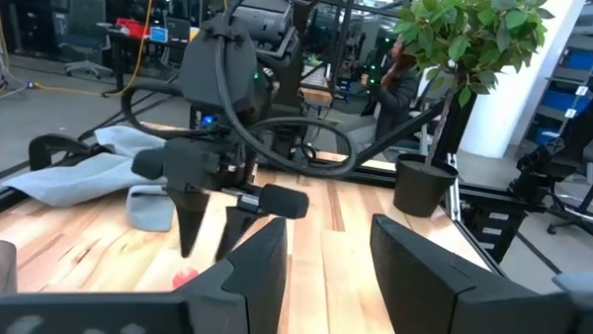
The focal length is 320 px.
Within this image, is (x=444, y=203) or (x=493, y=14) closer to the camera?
(x=493, y=14)

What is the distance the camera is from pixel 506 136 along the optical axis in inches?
174.50

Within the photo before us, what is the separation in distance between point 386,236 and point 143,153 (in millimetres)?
317

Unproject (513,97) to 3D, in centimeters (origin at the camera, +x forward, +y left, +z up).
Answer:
(419.0, -285.9, 91.7)

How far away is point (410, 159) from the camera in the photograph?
68.6 centimetres

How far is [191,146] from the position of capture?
11.42 inches

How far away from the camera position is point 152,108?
12.851 ft

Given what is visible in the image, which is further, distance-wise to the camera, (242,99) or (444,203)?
(444,203)

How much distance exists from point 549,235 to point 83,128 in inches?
170.71

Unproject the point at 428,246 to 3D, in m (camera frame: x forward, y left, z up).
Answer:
(0.079, -0.033, -0.020)

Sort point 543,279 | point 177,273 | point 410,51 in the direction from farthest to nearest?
point 543,279, point 410,51, point 177,273

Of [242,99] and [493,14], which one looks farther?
[493,14]

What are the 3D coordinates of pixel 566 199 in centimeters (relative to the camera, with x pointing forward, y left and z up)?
(318.1, -273.2, -32.5)

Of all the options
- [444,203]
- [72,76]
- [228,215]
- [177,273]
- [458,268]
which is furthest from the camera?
[72,76]

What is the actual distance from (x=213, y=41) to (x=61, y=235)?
1.121 feet

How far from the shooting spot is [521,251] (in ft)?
7.794

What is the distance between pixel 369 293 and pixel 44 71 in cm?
597.4

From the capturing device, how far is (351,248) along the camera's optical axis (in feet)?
1.642

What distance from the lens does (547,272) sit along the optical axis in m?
2.158

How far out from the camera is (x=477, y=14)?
0.486 metres

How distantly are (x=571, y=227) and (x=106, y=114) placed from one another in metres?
4.874

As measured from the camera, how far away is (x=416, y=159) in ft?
2.250

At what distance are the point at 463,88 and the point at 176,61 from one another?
15.508 ft
